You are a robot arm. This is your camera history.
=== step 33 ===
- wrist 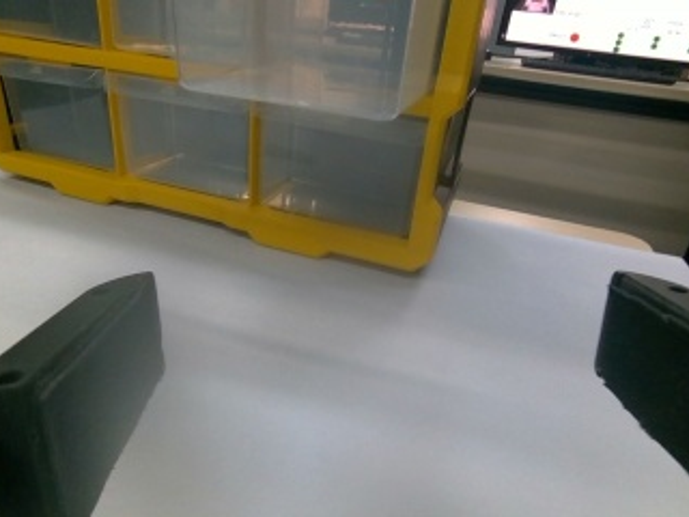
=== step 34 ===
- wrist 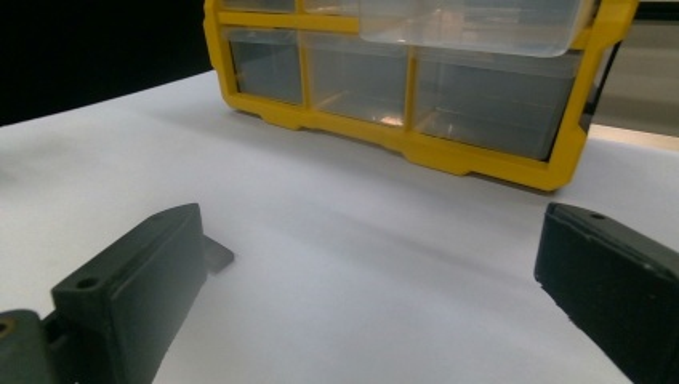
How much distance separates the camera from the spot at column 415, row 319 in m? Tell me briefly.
Roughly 0.18 metres from the viewpoint.
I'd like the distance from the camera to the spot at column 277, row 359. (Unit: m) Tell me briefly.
0.17 metres or so.
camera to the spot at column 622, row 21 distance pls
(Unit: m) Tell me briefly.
0.20 metres or so.
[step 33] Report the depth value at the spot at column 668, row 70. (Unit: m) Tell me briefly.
Depth: 1.46 metres.
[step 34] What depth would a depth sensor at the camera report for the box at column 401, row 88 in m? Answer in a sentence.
The camera is 0.31 metres from the box at column 401, row 88.
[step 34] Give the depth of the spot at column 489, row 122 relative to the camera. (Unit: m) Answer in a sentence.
I'd estimate 0.28 metres.
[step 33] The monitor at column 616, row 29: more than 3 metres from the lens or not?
no
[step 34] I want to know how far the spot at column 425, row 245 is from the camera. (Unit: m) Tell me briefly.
Estimated at 0.23 metres.
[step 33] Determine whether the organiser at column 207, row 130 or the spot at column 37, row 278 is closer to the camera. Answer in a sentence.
That's the spot at column 37, row 278.
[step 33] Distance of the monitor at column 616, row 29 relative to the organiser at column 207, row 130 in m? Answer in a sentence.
I get 1.59 metres.
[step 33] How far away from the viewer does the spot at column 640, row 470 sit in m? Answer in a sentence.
The depth is 0.20 metres.
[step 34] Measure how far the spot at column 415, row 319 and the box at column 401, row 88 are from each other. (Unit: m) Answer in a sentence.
That's roughly 0.20 metres.
